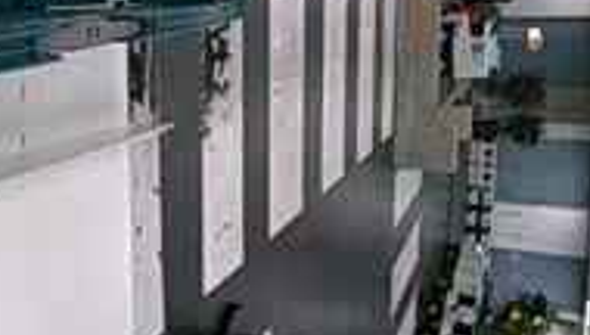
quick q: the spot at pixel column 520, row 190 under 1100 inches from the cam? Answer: Yes.
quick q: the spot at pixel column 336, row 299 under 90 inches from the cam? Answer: No.
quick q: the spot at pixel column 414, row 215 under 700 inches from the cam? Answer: Yes.
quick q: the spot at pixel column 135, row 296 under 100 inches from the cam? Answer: Yes.
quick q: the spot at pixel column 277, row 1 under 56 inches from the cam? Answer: No.
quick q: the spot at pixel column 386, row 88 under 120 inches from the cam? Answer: No.
